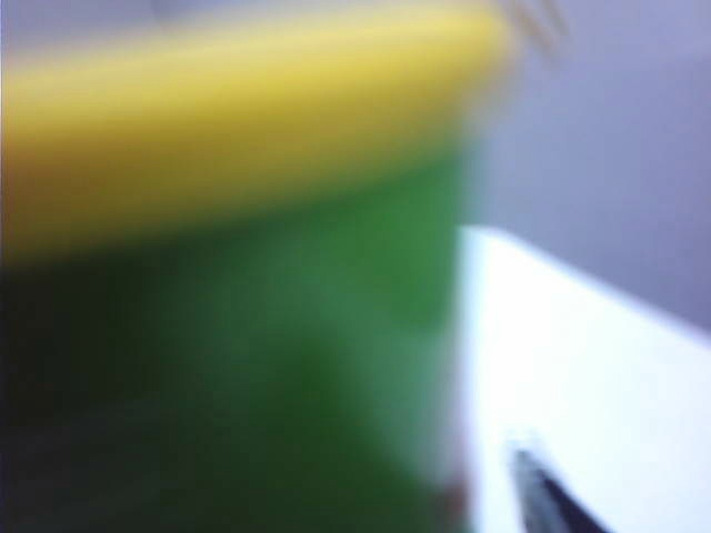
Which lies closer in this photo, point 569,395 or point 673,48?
point 569,395

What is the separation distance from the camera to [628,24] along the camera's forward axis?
54.4 cm

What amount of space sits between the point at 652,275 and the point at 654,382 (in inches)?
20.14

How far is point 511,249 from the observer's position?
1.255 feet

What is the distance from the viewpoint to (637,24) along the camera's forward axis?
536mm

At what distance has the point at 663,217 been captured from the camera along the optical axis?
63.1cm

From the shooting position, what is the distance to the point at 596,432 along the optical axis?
0.774 feet

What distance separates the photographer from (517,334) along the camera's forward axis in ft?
1.00

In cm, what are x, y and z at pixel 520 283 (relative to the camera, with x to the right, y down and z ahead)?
(10.8, 1.3, 34.5)

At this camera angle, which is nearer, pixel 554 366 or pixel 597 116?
pixel 554 366

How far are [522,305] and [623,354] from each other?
69mm

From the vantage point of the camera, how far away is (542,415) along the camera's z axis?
25.2 centimetres

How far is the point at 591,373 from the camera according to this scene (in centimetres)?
26.6

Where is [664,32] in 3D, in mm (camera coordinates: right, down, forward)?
(310, -238, 518)

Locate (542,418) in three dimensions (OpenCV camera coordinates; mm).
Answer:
(89, 76, 251)

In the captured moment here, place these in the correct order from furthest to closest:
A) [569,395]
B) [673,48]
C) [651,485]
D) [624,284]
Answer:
[624,284]
[673,48]
[569,395]
[651,485]

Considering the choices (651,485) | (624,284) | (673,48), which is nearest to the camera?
(651,485)

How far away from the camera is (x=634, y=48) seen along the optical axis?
1.811 feet

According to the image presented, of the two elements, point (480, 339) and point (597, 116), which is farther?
point (597, 116)

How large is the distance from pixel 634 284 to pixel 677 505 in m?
0.60

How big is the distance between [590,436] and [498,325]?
0.09 meters

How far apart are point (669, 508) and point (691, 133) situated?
486mm

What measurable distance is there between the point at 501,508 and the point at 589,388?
8.1 centimetres
